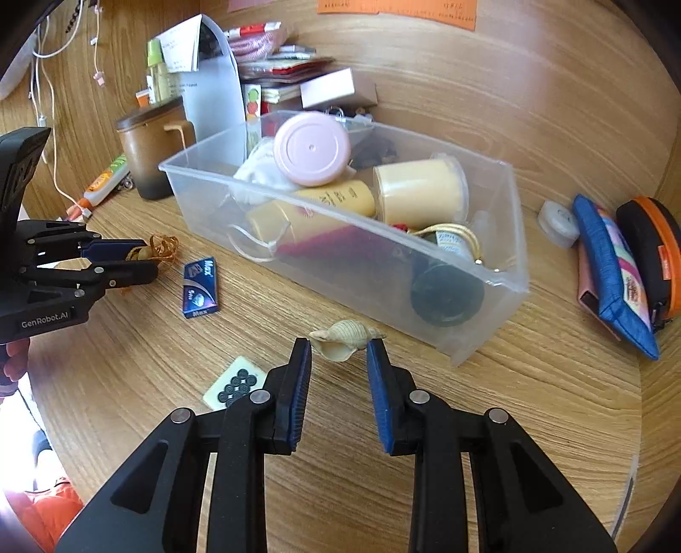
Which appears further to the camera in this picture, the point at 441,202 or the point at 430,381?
the point at 441,202

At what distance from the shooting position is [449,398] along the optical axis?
0.132 m

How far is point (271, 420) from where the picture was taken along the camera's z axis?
0.071 m

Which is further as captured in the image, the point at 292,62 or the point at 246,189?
the point at 292,62

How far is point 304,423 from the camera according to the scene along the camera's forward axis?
123 mm

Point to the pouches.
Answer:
(613, 272)

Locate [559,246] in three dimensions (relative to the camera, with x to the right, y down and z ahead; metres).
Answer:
(0.274, -0.045, 0.232)

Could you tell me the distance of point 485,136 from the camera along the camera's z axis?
0.253m

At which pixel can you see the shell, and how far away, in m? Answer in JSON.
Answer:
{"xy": [341, 340], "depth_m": 0.125}

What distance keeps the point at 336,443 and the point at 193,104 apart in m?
0.424

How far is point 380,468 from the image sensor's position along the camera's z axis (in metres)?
0.108

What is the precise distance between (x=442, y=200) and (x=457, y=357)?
11.0cm

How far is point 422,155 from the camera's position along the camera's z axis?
0.214m

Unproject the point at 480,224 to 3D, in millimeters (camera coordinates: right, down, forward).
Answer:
(135, -54, 216)

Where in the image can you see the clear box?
[490, 272]

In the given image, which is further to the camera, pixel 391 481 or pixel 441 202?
pixel 441 202

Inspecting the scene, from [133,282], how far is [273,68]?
25.3cm

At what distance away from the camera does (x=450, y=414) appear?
66mm

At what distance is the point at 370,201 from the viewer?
0.209 m

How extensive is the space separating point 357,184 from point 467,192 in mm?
91
